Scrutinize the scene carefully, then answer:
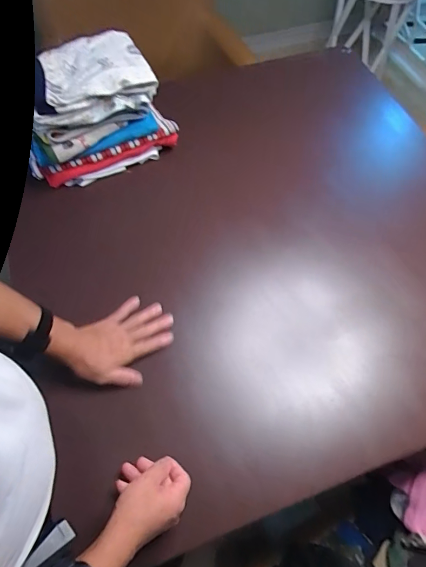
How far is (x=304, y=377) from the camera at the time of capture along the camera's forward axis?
0.699m

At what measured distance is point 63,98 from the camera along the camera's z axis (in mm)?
710

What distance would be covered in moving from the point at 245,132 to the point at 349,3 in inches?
46.62

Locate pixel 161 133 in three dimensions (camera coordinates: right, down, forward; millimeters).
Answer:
(-108, -314, 844)

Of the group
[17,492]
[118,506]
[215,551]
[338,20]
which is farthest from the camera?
[338,20]

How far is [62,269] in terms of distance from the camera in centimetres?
85.3

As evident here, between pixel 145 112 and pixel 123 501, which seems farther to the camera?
pixel 145 112

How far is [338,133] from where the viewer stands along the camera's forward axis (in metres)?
1.110

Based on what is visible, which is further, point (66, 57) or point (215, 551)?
point (215, 551)

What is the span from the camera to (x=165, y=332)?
693 millimetres

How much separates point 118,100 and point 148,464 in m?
0.625

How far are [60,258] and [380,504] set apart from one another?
0.913 m

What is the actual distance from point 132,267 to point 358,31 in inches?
81.00

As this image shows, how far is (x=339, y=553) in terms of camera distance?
2.540 ft

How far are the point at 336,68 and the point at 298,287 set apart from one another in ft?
2.295

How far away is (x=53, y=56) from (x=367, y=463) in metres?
0.884

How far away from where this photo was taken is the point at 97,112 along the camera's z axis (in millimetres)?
742

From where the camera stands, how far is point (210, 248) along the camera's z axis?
2.783 ft

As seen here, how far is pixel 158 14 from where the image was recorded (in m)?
1.307

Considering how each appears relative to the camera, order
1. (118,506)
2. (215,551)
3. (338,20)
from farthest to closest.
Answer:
(338,20)
(215,551)
(118,506)

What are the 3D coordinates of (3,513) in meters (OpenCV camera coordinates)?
(-0.177, 0.194, 0.340)

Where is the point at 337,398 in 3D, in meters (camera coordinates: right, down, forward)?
(0.206, 0.191, 0.667)
